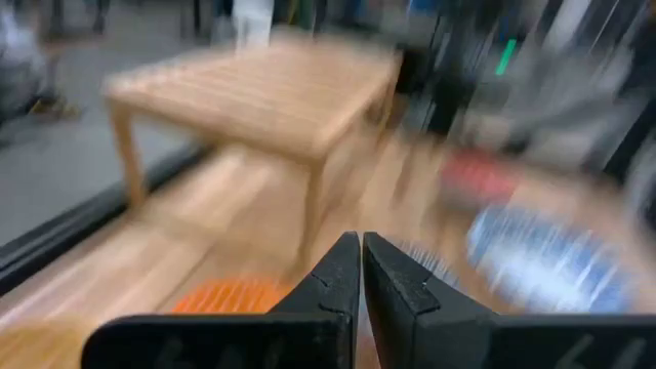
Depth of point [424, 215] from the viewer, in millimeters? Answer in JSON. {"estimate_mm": 505}
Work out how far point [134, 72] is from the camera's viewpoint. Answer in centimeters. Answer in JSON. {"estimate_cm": 299.8}
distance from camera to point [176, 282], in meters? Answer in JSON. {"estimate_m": 0.349}
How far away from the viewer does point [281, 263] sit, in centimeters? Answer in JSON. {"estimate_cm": 39.0}
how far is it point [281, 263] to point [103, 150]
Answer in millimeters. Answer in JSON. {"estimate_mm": 2061}
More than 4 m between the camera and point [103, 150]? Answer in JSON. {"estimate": false}
